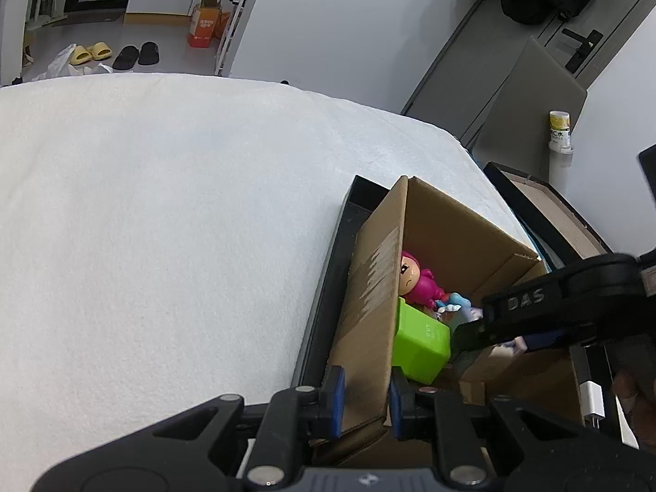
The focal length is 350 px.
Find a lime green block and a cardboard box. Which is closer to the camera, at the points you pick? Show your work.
Lime green block: pixel (421, 352), depth ≈ 22.8 cm
Cardboard box: pixel (204, 17), depth ≈ 130.2 cm
Comparison: 22.8 < 130.2
Answer: lime green block
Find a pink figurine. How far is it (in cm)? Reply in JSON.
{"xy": [418, 287], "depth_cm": 29.0}
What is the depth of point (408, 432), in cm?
9.7
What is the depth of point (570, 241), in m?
0.75
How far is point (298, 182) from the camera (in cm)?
36.6
